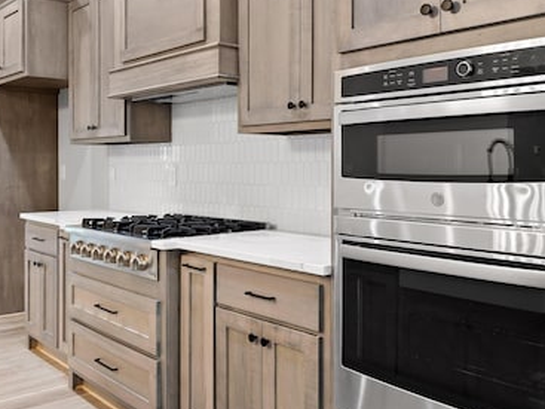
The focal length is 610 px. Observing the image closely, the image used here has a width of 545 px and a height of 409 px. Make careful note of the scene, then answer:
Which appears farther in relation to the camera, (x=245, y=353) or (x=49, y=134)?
(x=49, y=134)

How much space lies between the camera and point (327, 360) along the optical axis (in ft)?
6.82

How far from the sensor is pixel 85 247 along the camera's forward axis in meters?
3.23

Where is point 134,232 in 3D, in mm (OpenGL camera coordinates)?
(-664, -134, -2930)

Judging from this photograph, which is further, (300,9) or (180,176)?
(180,176)

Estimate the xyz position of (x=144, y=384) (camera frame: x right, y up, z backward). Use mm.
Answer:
(-585, -816, -2834)

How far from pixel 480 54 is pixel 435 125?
0.21 meters

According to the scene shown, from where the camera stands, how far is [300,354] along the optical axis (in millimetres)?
2175

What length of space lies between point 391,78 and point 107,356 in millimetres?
2114

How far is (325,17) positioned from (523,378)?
149 centimetres

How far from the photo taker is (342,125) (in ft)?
6.15

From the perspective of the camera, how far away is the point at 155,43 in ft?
10.1

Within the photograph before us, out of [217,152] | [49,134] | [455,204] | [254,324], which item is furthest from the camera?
[49,134]

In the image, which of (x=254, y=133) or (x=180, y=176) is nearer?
(x=254, y=133)

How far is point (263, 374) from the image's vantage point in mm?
2326

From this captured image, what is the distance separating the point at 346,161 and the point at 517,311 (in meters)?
0.64

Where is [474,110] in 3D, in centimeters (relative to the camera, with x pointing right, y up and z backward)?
(50, 23, -154)

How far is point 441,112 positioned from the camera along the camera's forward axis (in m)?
1.60

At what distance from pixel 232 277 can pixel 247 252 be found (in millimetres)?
153

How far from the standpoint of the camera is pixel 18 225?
16.2 feet

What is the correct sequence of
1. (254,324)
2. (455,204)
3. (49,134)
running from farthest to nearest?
(49,134)
(254,324)
(455,204)

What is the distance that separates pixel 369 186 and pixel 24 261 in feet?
11.5

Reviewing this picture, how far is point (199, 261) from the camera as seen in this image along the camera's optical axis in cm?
260
